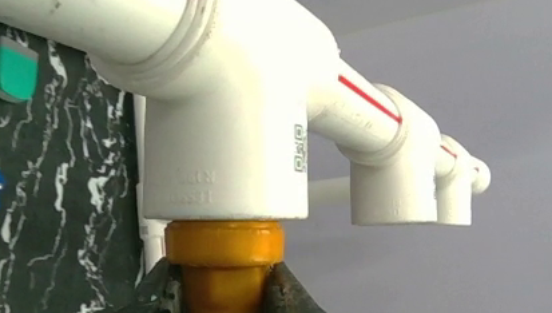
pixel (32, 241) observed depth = 536mm
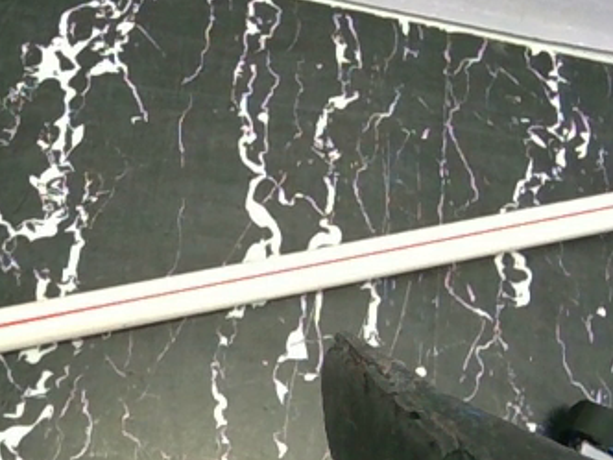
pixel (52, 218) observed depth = 473mm
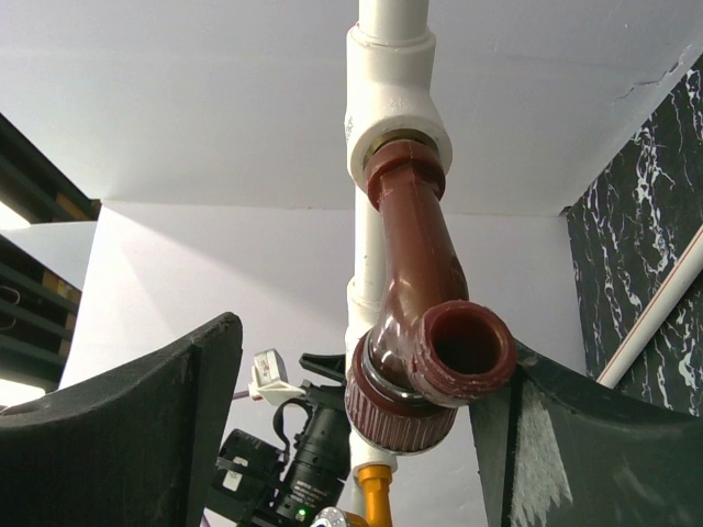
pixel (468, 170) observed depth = 833mm
